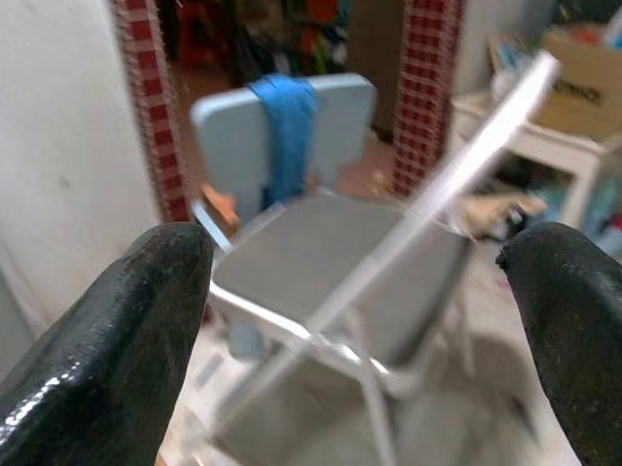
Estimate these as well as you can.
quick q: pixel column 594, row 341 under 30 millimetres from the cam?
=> No
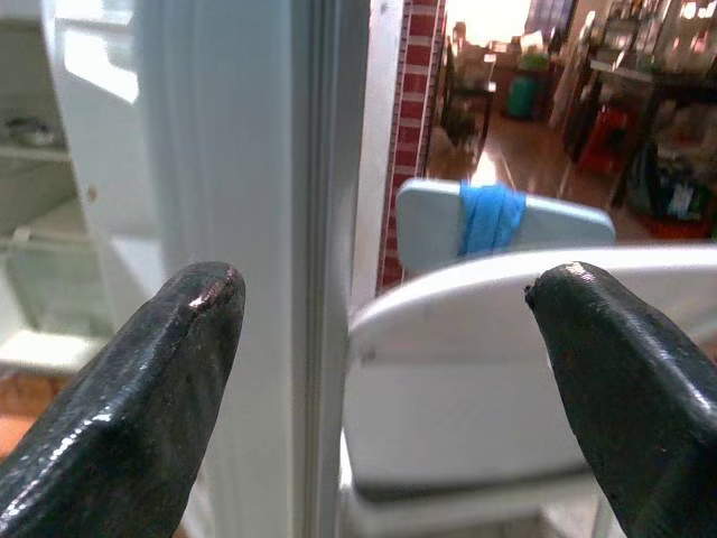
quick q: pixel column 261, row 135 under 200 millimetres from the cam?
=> No
